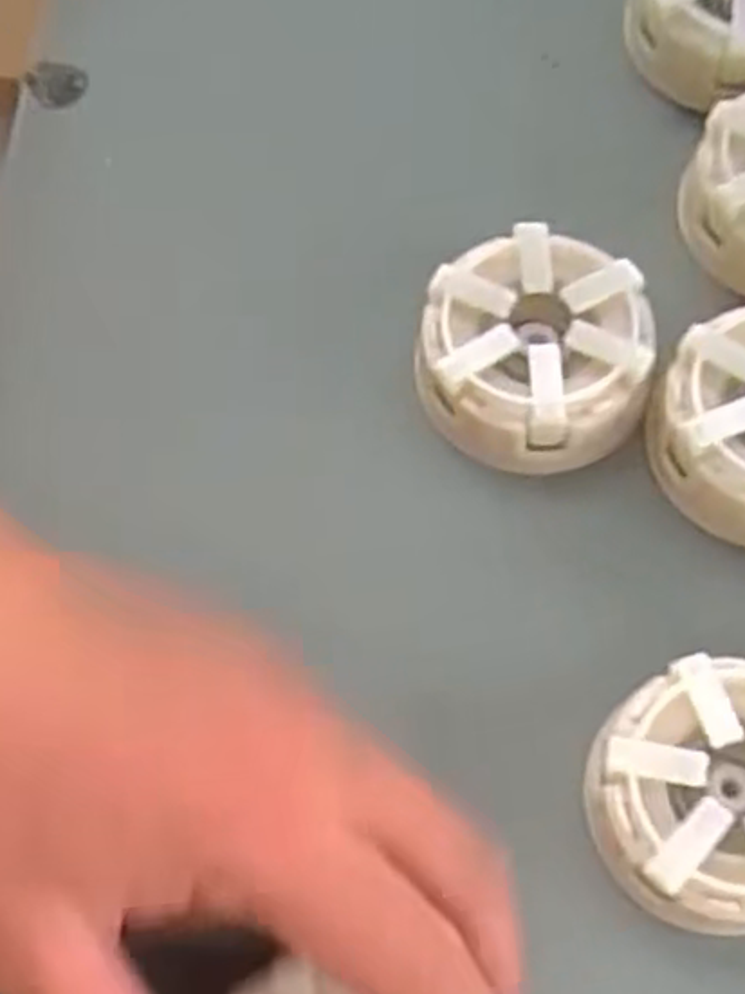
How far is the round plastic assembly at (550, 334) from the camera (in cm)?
31.4
